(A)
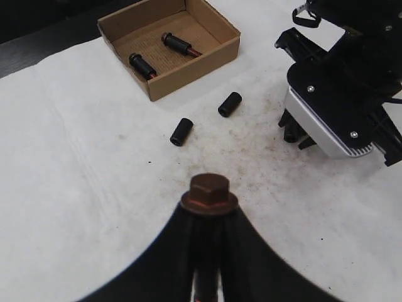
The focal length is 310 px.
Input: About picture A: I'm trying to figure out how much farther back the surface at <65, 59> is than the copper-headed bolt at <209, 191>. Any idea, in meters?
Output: 0.375
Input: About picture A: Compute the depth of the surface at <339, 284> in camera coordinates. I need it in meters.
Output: 0.307
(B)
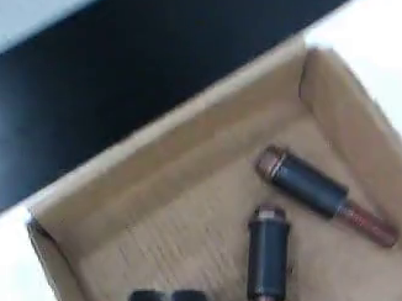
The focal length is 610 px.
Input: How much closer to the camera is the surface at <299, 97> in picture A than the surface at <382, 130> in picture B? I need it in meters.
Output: 0.040
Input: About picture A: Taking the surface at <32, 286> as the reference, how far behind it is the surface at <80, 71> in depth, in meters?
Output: 0.155
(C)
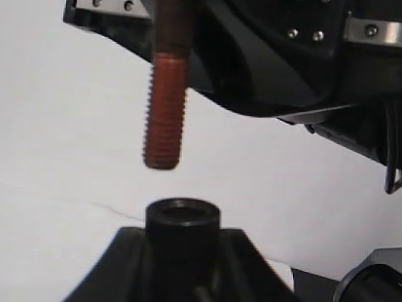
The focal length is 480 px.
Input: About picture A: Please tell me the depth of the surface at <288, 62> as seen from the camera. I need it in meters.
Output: 0.470
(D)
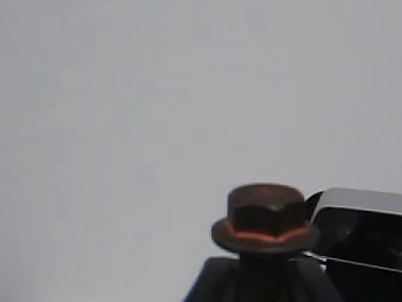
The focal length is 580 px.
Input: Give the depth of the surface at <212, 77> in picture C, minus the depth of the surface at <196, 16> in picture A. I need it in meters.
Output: -0.349
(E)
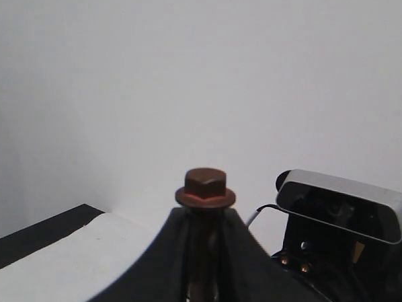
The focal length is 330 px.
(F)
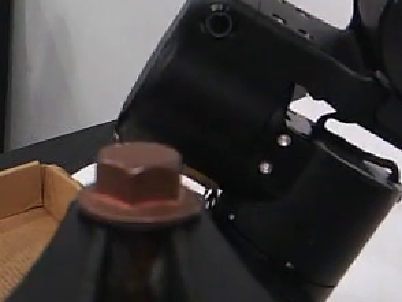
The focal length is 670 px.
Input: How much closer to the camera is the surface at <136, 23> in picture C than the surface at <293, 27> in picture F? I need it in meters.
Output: 0.063
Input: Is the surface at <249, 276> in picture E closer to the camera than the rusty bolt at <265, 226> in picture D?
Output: yes
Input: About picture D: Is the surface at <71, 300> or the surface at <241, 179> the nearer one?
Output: surface at <241, 179>
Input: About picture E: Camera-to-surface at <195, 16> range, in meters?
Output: 0.621
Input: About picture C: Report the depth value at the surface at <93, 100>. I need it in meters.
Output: 0.687
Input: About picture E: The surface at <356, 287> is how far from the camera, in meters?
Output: 0.226
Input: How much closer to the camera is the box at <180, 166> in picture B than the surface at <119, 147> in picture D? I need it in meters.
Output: 0.388
